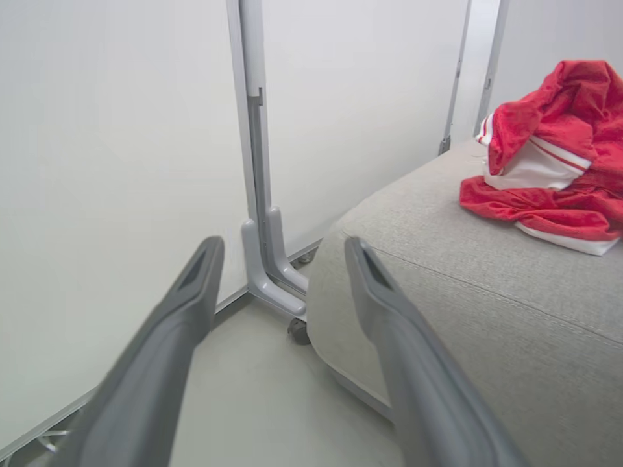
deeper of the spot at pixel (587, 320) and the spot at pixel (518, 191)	The spot at pixel (518, 191)
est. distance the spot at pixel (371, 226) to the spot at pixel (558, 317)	224 millimeters
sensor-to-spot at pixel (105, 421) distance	53 millimeters
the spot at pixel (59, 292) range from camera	428 millimeters
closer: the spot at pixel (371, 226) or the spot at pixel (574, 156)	The spot at pixel (574, 156)
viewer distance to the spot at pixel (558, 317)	298 millimeters
